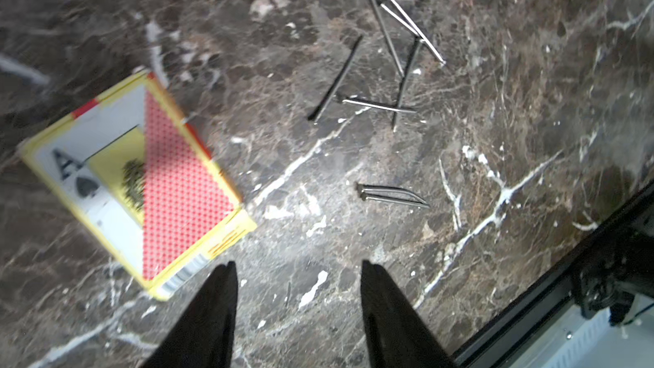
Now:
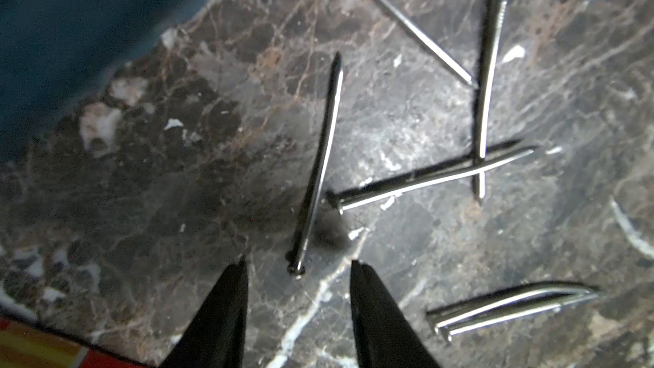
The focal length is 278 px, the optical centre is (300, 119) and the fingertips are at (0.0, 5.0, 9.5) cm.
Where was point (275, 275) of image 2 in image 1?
[299, 124]
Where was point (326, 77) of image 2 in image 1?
[354, 41]
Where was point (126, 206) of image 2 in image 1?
[251, 50]
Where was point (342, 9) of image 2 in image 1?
[367, 20]
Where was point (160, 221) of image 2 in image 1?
[262, 66]
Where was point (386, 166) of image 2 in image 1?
[363, 93]
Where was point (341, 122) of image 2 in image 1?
[353, 63]
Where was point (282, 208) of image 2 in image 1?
[317, 89]
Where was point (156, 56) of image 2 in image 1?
out of view
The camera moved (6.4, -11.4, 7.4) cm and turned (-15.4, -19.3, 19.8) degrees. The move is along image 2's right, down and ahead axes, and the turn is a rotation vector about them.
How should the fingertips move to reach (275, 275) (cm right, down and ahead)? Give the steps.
Match in image 1: (299, 124)
Lens distortion: small
Corrected for the turn = (299, 124) rotated by (15.4, 19.3, -19.8) degrees = (385, 29)
Shift in y = 29 - 275 = -246 px
Pixels from centre = 29 - 119 = -90 px
Depth = (focal length * move down - pixels from centre * move ahead) / shift = (278 * (-11.4) - (-90) * 7.4) / (-246) = (-3169.2 - (-666)) / (-246) = -2503.2 / (-246) = 10.2 cm
Right of the camera: about -0.9 cm
Down from the camera: about 5.4 cm
Offset = (right, down, depth) - fingertips = (-0.9, 5.4, 10.2) - (0.0, 5.0, 9.5) = (-0.9, 0.4, 0.7) cm
If I closed now, would that point be between the fingertips? yes
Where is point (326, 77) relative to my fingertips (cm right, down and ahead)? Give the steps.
Match in image 1: (354, 41)
Lens distortion: small
Corrected for the turn = (354, 41) rotated by (15.4, 19.3, -19.8) degrees = (422, -102)
Shift in y = -102 - 77 = -179 px
Pixels from centre = -102 - 119 = -221 px
Depth = (focal length * move down - pixels from centre * move ahead) / shift = (278 * (-11.4) - (-221) * 7.4) / (-179) = (-3169.2 - (-1635.4)) / (-179) = -1533.8 / (-179) = 8.6 cm
Right of the camera = (x - centre x) * depth / focal length = (326 - 300) * 8.6 / 278 = 0.8 cm
Down from the camera = (y - centre y) * depth / focal length = (77 - 119) * 8.6 / 278 = -1.3 cm
Offset = (right, down, depth) - fingertips = (0.8, -1.3, 8.6) - (0.0, 5.0, 9.5) = (0.8, -6.3, -0.9) cm
If I closed now, would that point be between the fingertips? no
